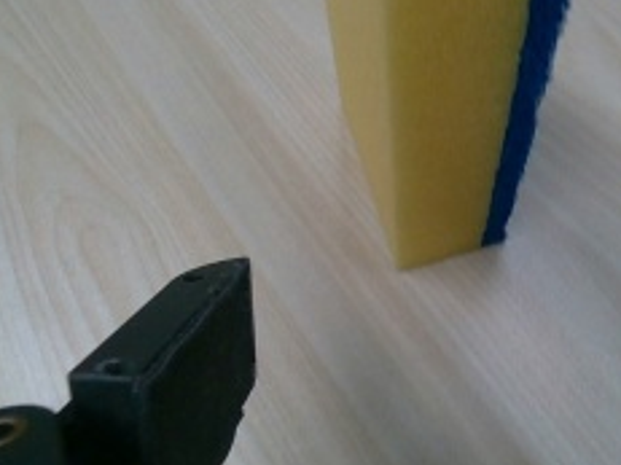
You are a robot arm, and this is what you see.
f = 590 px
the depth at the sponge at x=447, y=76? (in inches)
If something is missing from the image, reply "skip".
4.3 inches
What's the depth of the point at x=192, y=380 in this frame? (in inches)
3.0 inches
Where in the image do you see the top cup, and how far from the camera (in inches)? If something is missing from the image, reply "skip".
skip
